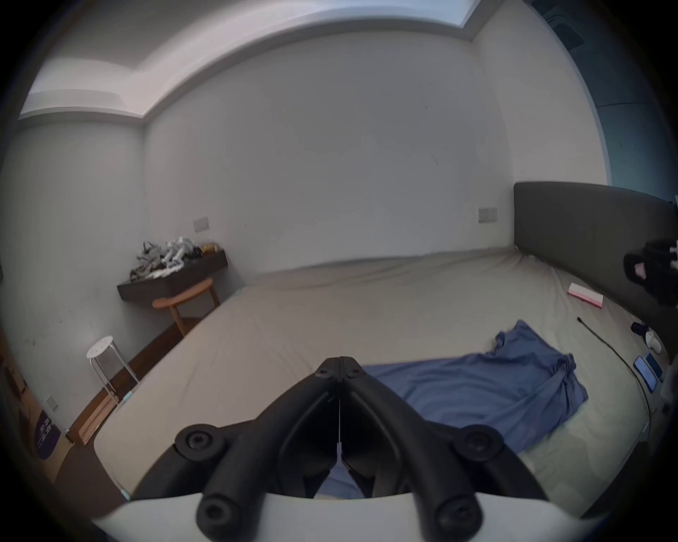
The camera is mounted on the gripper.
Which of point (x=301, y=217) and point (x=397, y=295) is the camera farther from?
point (x=301, y=217)

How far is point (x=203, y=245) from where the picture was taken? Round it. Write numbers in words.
one hundred forty-three centimetres

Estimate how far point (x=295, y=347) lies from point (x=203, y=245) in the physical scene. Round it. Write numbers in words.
one hundred thirty-seven centimetres

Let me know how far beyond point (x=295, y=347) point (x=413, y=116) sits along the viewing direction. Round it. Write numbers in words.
thirty-nine centimetres

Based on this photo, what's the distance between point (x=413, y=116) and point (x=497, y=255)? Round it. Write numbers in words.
one hundred seven centimetres

